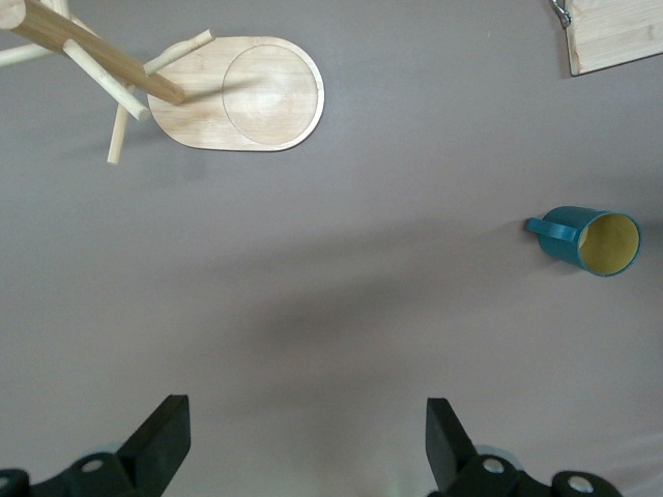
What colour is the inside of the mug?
Yellow
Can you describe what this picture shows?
A mug lies on its side on a plain grey surface near a wooden stand with pegs, with two black gripper fingers at the bottom and part of a wooden board in the top right corner.
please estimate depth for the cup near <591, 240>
558 millimetres
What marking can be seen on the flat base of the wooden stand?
A circular outline
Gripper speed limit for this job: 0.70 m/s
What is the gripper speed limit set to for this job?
0.70 m/s
